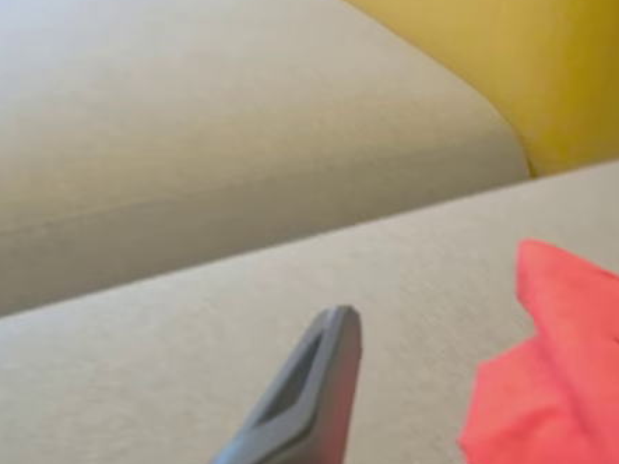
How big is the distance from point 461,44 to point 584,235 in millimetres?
446

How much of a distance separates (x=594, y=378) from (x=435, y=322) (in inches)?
6.29

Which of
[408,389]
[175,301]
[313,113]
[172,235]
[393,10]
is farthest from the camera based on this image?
[393,10]

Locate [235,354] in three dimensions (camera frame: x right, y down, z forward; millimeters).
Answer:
(-30, 53, 309)

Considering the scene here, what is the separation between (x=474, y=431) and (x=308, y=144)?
0.427 m

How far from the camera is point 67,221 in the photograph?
518 millimetres

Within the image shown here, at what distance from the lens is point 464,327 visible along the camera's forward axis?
12.13 inches

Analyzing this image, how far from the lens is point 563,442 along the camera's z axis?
15.1cm

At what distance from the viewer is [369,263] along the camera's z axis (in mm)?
369

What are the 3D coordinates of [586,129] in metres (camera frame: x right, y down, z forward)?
(0.263, -0.101, 0.625)

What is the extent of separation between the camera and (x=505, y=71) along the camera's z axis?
0.695 meters

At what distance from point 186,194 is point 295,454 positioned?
1.539 feet

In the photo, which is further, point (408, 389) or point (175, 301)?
point (175, 301)

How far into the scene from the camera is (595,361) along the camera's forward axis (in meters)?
0.162

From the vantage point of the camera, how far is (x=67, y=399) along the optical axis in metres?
0.297

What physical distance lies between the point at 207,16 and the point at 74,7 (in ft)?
0.466

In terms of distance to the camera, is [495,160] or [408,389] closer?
[408,389]

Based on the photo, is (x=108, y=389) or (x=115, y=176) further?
(x=115, y=176)

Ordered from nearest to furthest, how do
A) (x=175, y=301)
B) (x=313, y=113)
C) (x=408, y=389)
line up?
(x=408, y=389), (x=175, y=301), (x=313, y=113)

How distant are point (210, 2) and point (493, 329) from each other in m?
0.662

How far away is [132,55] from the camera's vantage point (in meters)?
0.695

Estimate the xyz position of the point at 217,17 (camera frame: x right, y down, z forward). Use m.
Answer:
(-0.094, -0.234, 0.807)

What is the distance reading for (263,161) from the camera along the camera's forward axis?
0.562 meters
